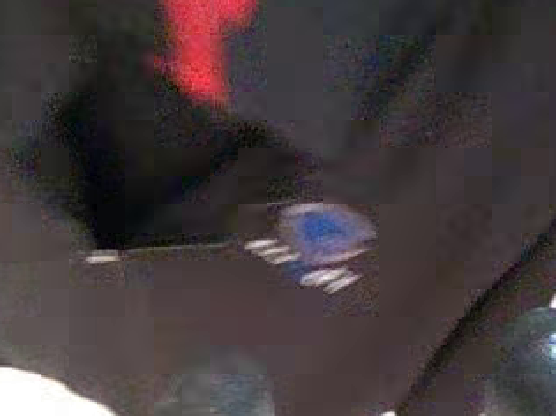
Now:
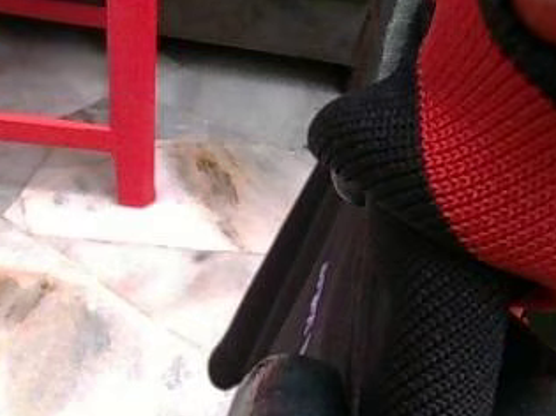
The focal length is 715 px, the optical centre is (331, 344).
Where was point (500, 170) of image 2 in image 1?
out of view
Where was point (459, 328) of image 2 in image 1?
moved
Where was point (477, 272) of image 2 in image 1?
moved
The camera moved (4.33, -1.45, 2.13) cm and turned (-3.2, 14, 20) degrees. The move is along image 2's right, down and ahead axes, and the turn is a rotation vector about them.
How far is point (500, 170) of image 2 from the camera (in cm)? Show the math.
Same point in image 1: out of view, so can't triangulate
Estimated depth: about 5.9 cm
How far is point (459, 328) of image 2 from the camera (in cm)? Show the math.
Same point in image 1: it moved, so can't triangulate
Estimated depth: about 6.5 cm
